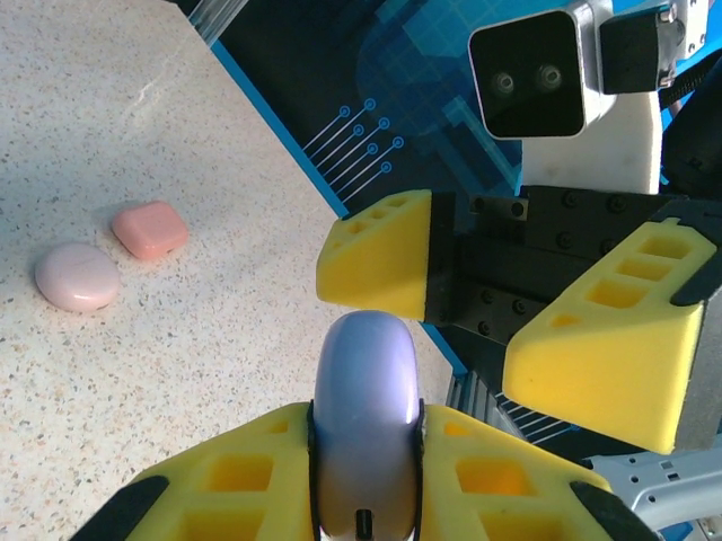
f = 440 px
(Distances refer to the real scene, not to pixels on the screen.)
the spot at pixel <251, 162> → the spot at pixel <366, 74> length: 24.4 cm
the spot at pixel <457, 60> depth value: 62.7 cm
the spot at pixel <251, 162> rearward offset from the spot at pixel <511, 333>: 38.4 cm
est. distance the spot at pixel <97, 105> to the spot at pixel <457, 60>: 46.7 cm
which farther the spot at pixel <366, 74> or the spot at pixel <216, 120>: The spot at pixel <366, 74>
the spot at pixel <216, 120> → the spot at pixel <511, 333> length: 50.0 cm
